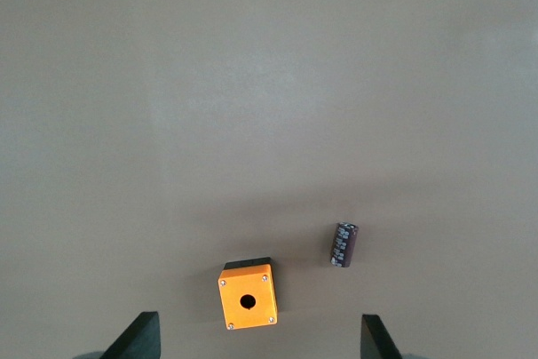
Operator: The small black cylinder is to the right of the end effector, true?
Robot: yes
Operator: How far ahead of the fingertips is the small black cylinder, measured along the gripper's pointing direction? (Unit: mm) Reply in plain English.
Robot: Close to 337 millimeters.
